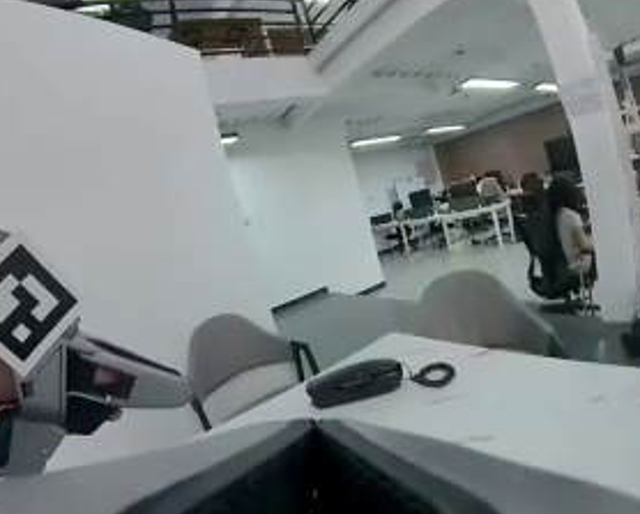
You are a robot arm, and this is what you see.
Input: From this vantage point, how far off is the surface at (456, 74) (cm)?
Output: 437.2 centimetres or so.
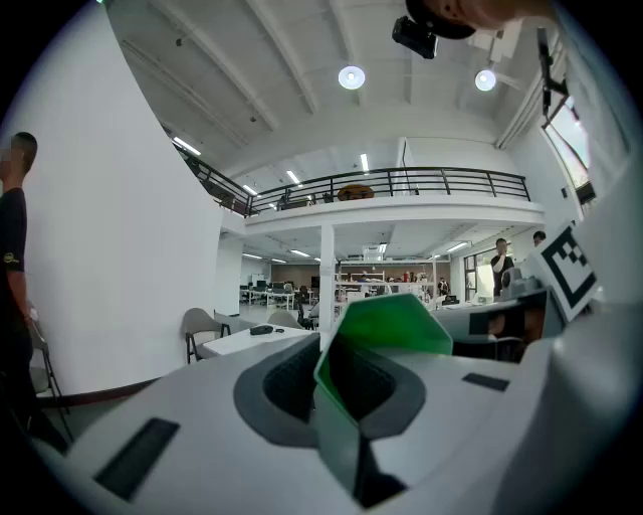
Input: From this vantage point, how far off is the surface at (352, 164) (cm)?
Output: 574.6 centimetres or so.
